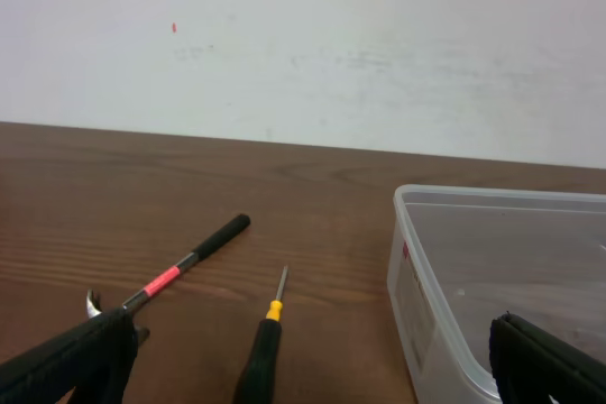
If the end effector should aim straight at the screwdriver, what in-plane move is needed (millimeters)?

left: 39 mm and down: 146 mm

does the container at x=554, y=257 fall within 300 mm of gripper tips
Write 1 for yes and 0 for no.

0

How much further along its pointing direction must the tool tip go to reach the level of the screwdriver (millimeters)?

~96 mm

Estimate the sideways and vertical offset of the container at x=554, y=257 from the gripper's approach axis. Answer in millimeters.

right: 237 mm and down: 134 mm

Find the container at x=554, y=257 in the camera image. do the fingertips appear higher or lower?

lower

